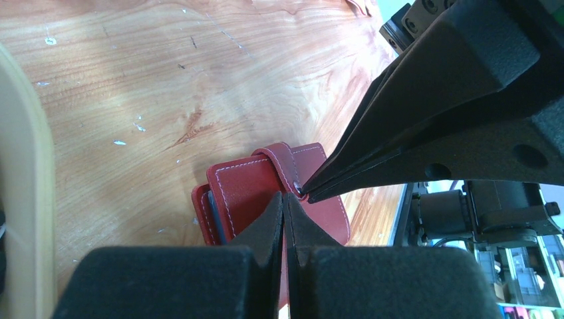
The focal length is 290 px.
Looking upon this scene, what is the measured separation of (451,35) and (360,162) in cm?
6.6

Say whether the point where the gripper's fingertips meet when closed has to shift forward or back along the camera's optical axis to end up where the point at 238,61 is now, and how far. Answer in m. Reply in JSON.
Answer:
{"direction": "forward", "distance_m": 0.026}

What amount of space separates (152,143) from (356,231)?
19.2cm

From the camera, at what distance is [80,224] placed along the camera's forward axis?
0.094 m

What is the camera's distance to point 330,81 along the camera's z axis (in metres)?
0.278

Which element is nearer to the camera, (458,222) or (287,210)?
(287,210)

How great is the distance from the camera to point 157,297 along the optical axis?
3.1 centimetres

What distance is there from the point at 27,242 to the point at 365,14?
1.543ft

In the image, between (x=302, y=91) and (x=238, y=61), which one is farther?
(x=302, y=91)

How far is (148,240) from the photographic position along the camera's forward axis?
0.364 feet

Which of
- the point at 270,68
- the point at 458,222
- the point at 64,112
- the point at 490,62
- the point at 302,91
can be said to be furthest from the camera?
the point at 458,222

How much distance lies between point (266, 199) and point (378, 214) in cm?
19.7

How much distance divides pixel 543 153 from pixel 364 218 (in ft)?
0.717

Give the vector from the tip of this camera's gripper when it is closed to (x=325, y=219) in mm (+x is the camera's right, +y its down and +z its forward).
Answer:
(25, 18, 35)

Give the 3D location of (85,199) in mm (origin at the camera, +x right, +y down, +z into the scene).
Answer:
(-69, 13, 97)

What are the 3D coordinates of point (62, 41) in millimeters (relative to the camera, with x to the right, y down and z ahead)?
(-80, -43, 101)

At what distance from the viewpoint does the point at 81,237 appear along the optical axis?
94 millimetres

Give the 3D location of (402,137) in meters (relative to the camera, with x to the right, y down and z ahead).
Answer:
(0.042, -0.009, 0.104)

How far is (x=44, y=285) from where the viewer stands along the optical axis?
3.32 inches

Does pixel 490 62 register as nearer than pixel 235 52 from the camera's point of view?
Yes

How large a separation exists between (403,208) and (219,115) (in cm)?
30.3

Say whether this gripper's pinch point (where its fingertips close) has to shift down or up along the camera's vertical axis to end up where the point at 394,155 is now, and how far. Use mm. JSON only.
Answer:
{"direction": "up", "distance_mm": 21}

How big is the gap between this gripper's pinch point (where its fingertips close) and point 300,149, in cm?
4.0

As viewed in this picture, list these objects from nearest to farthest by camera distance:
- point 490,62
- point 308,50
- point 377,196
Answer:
point 490,62, point 308,50, point 377,196

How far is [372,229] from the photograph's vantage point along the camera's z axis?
0.935 ft

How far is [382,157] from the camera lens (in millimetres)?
114

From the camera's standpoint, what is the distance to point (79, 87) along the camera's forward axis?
4.04 inches
